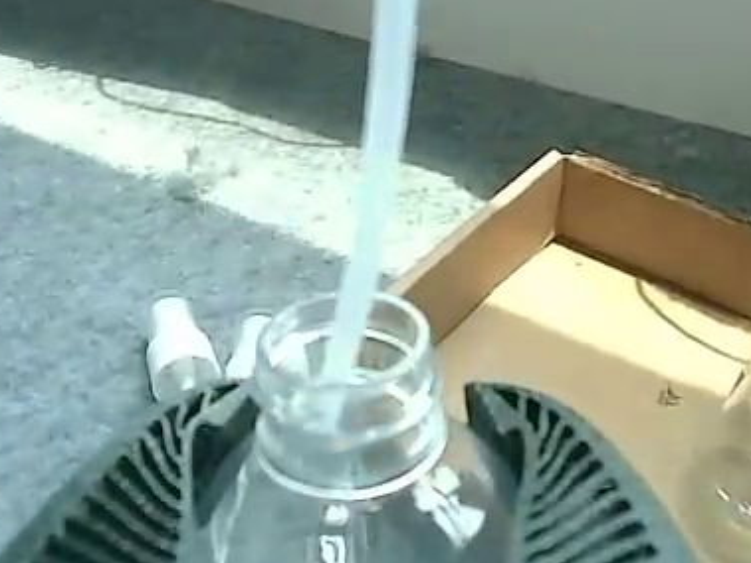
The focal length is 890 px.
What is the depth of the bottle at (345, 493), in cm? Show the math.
Physical size: about 3.5 cm
Edge pixels: (207, 493), (504, 493)
Size in the image = 504 - 207 = 297 px
Distance = focal length * physical size / size in the image = 890 * 3.5 / 297 = 10.5 cm
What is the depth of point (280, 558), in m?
0.10
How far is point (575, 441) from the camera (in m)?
0.10
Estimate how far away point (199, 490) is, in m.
0.10
